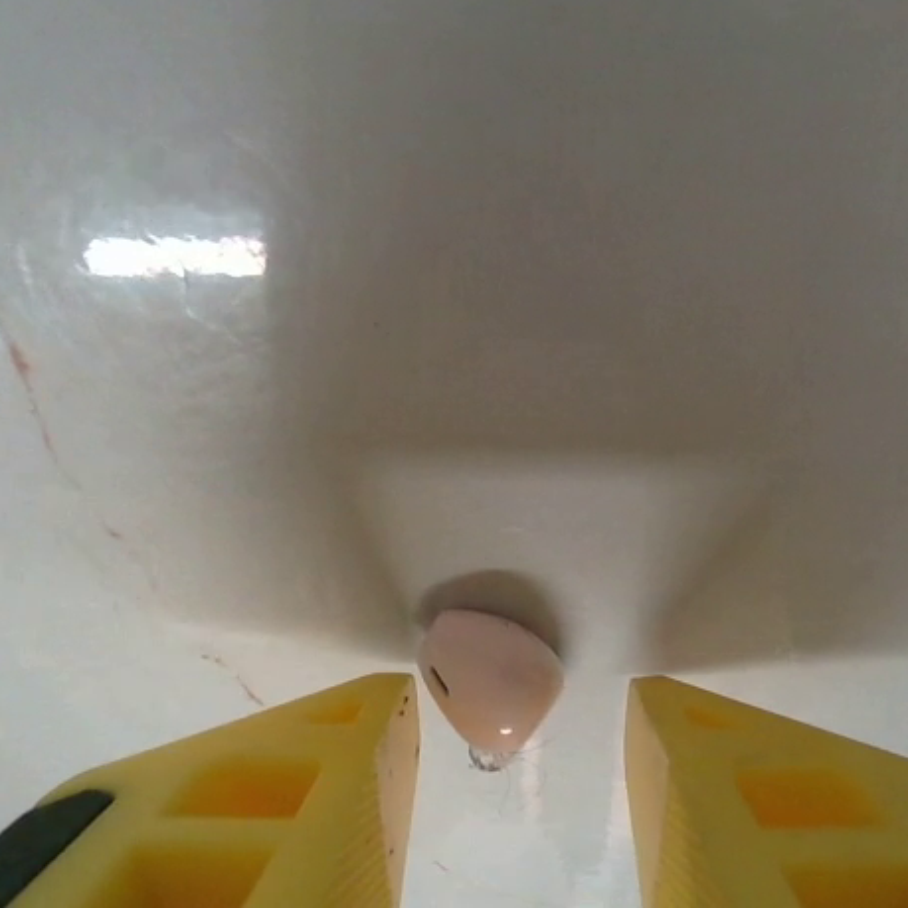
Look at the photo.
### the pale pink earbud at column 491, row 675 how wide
16 millimetres

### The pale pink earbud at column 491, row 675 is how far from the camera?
84 millimetres

